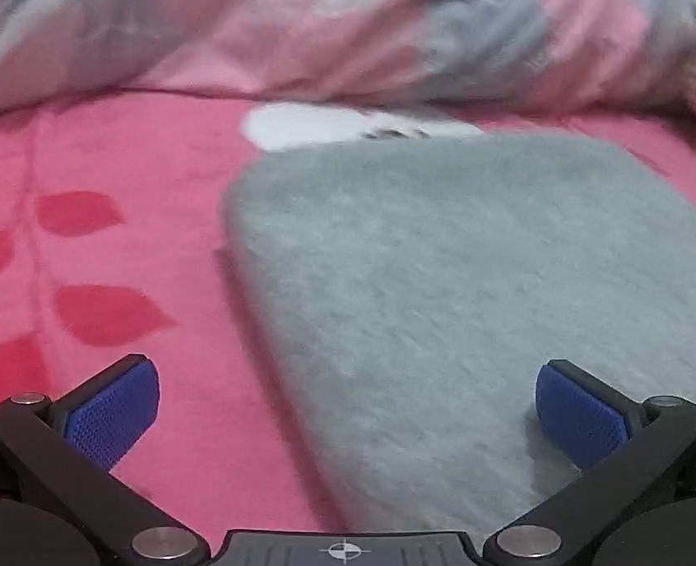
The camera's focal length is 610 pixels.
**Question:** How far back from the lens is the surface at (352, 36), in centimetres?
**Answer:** 43.9 centimetres

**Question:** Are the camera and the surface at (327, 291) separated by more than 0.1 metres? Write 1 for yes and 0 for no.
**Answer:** 1

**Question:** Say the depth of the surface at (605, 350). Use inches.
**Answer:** 7.6 inches

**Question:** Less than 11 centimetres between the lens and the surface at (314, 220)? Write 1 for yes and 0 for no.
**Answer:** 0

